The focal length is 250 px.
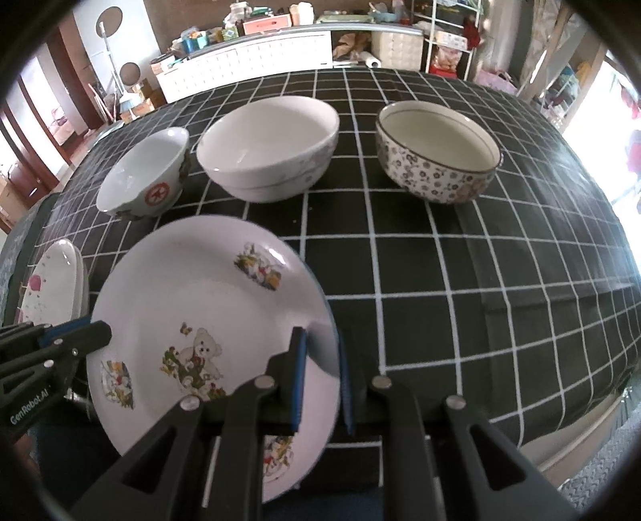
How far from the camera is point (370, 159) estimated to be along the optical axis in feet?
0.714

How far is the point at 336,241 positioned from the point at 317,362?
0.094m

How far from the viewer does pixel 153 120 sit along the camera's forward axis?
34.6cm

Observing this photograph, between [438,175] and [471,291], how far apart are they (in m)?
0.084

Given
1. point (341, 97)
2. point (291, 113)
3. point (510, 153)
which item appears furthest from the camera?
point (341, 97)

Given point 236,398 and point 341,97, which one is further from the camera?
point 341,97

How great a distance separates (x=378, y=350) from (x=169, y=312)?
0.147m

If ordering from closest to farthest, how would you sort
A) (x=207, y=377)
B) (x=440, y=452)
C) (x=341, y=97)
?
(x=440, y=452), (x=207, y=377), (x=341, y=97)

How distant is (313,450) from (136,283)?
0.527 feet

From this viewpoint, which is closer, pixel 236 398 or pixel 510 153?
pixel 236 398

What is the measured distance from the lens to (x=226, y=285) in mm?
156

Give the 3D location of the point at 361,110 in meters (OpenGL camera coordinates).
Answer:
(0.051, 0.210, -0.266)

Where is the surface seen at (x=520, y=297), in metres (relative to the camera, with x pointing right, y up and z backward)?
(0.157, -0.021, -0.146)

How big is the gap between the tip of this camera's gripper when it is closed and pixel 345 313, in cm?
3.0

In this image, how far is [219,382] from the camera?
0.133 metres

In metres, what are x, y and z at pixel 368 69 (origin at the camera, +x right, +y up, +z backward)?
(0.091, 0.395, -0.351)

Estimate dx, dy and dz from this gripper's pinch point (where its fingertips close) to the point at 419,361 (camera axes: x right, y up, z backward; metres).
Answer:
(0.060, -0.020, -0.007)

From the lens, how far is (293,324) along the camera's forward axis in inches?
5.19

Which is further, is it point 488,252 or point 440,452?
point 488,252

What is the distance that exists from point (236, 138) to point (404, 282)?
0.185m

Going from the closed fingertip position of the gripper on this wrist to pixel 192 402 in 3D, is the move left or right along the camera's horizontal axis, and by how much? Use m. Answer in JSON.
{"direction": "left", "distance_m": 0.044}

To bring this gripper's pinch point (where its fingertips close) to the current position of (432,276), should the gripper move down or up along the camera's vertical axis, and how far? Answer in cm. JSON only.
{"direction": "up", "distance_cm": 3.3}

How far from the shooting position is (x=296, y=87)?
12.44 inches

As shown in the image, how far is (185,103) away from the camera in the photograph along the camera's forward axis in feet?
1.159

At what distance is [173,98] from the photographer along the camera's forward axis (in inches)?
46.19

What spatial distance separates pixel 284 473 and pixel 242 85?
0.543 metres

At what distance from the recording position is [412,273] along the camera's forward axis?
16.3cm
